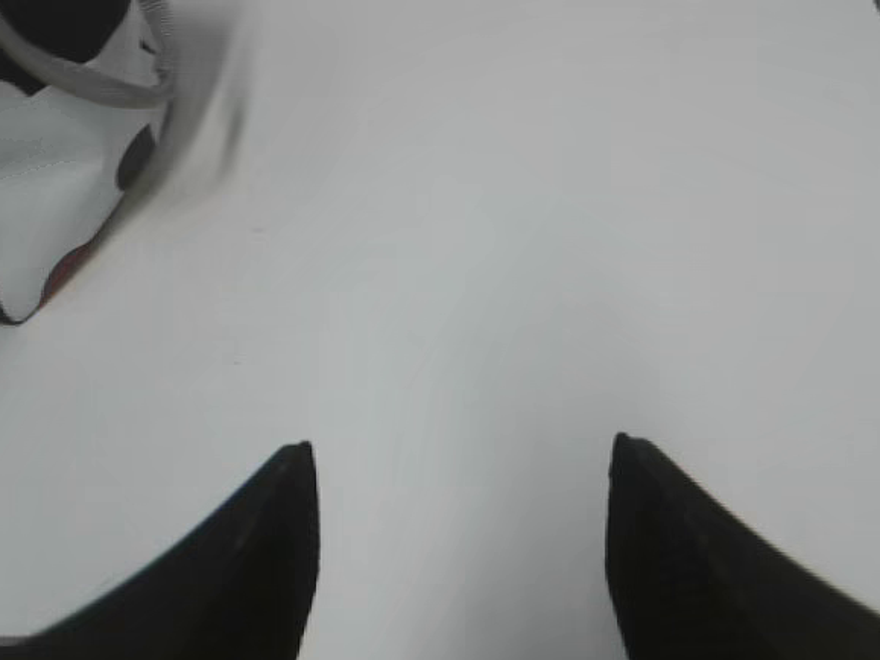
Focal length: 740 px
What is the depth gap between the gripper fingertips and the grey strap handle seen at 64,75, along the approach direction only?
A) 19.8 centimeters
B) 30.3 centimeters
B)
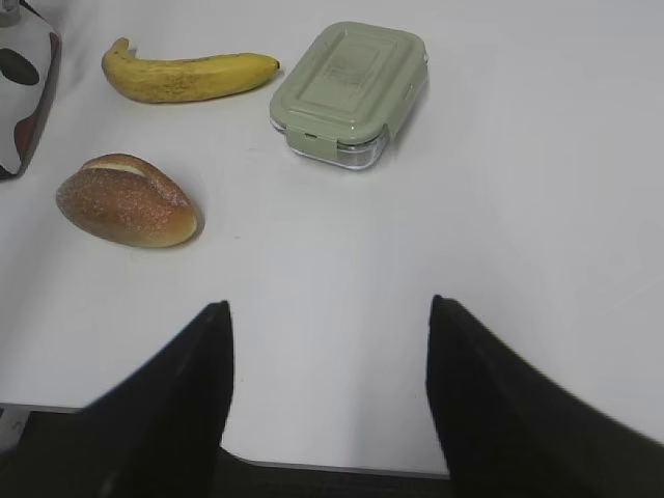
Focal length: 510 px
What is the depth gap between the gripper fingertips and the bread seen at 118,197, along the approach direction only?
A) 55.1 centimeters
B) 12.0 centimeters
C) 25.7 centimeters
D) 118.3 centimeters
C)
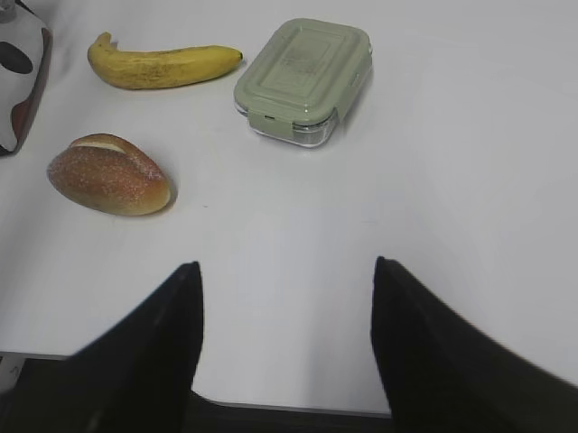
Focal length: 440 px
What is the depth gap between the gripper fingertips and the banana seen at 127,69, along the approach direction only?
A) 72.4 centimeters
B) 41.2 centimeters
B)
